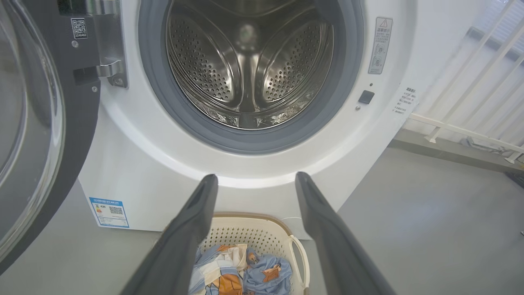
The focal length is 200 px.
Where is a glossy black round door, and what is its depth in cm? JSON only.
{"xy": [78, 123], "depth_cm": 22.3}
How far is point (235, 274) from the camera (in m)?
0.377
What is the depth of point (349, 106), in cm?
34.3
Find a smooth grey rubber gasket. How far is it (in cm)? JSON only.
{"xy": [245, 141], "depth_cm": 37.0}
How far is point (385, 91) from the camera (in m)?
0.327
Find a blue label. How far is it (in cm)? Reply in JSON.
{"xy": [108, 212], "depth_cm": 41.3}
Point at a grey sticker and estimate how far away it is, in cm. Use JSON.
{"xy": [380, 45], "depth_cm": 28.6}
